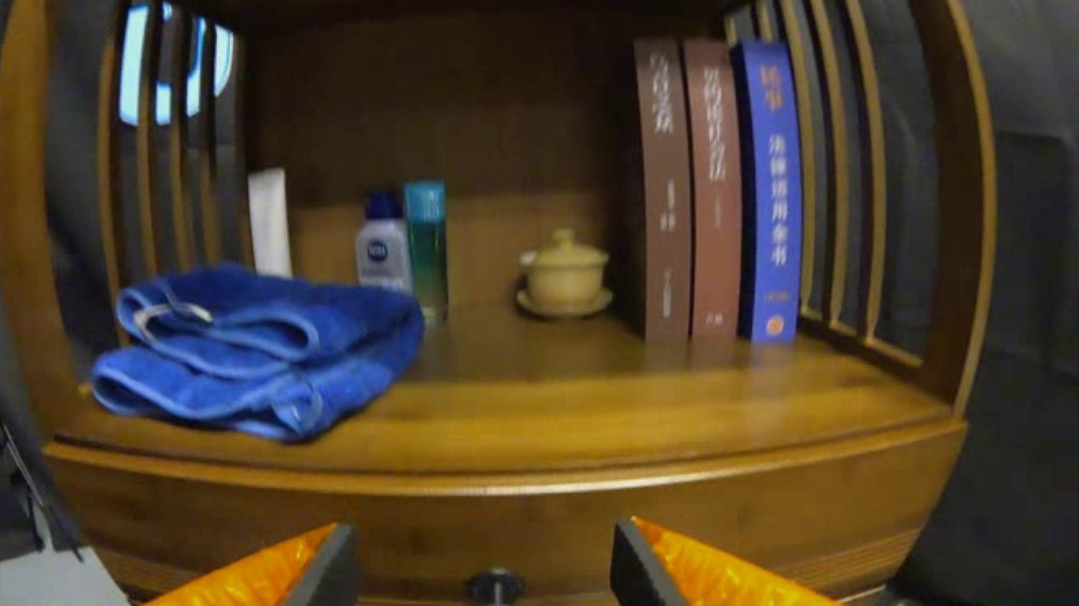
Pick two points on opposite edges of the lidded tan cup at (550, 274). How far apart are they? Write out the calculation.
Real span ≈ 7.3 cm
Endpoints: (521, 274), (603, 274)
Span in the image = 603 - 521 = 82 px
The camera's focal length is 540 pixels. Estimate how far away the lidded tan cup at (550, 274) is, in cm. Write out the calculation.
Depth = focal length * real span / span in the image = 540 * 7.3 / 82 = 48.1 cm
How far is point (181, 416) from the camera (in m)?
0.258
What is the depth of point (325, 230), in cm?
55.9
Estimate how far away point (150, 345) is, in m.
0.287
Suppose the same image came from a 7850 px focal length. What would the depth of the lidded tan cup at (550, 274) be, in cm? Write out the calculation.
Depth = focal length * real span / span in the image = 7850 * 7.3 / 82 = 698.8 cm
